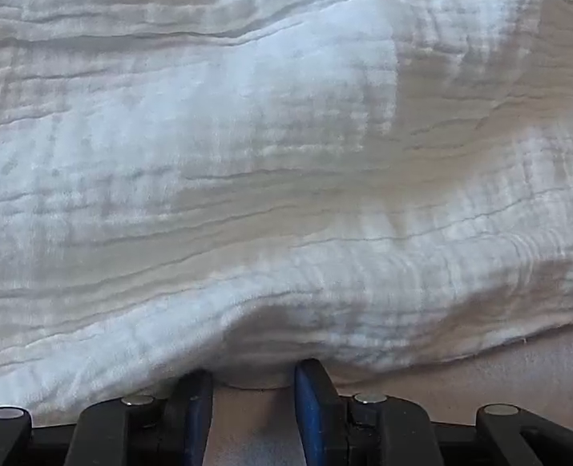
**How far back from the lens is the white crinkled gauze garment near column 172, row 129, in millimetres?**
Somewhere near 140 millimetres.

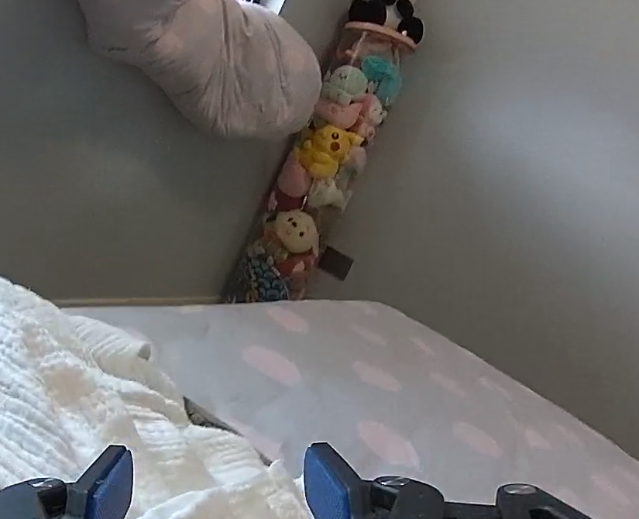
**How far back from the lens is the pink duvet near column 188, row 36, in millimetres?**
Somewhere near 1259 millimetres.

